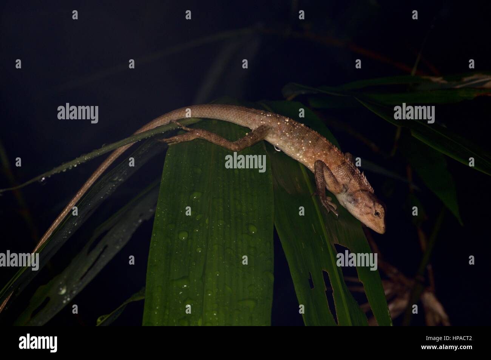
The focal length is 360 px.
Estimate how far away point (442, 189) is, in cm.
21.4
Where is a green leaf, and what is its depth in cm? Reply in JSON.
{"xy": [319, 237], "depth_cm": 17.5}
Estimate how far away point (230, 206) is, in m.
0.158
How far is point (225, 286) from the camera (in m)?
0.135
